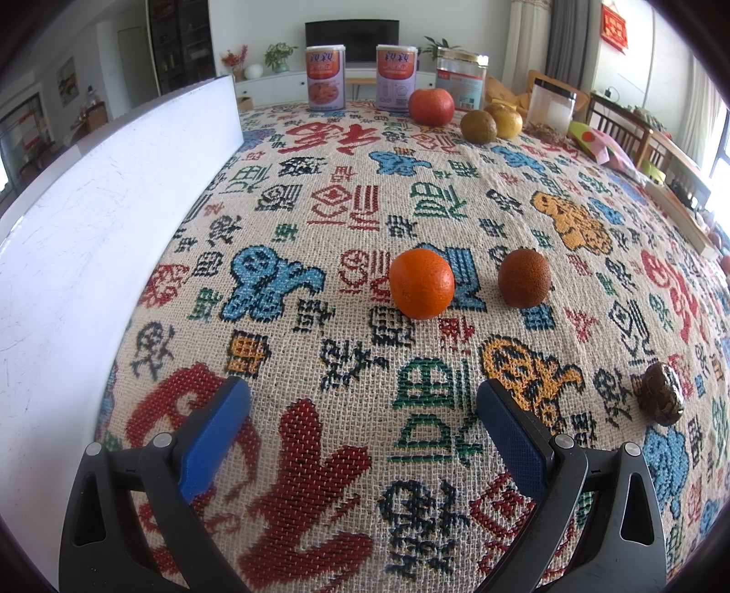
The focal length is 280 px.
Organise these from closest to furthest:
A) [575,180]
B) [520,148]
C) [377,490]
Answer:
[377,490]
[575,180]
[520,148]

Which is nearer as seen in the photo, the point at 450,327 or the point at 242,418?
the point at 242,418

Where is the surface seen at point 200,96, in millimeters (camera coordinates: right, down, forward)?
(-149, -190, 176)

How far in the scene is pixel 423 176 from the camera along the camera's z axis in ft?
0.756

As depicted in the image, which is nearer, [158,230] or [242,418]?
[242,418]

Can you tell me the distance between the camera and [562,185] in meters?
0.249

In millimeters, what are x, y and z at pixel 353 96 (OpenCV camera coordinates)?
(-71, -1866, 2068)

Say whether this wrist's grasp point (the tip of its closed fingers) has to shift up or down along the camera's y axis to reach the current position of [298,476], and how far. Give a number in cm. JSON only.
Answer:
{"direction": "down", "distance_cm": 3.2}

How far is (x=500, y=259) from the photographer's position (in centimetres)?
16.5

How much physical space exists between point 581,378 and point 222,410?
165 millimetres

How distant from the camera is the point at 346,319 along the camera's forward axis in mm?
137

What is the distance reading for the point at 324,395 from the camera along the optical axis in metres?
0.113

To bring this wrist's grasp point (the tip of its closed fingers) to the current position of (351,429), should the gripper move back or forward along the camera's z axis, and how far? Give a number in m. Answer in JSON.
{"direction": "back", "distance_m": 0.026}

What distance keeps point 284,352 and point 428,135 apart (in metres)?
0.323

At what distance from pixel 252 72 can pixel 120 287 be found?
299.7 centimetres

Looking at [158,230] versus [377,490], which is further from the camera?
[158,230]

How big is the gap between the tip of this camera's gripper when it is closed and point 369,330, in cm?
2.2

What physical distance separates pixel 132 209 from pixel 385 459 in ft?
0.676

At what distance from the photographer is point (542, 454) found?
0.058m

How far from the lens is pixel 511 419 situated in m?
0.078

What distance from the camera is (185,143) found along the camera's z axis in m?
0.177

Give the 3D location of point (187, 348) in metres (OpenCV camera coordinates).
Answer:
(-0.090, 0.024, 0.124)

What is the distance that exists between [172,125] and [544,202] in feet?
1.097

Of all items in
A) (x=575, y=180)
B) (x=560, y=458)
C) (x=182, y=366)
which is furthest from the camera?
(x=575, y=180)

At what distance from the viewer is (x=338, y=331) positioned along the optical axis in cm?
13.3

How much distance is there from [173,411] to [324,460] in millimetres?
75

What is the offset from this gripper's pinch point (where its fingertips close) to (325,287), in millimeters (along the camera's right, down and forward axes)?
(-19, -43, 19)
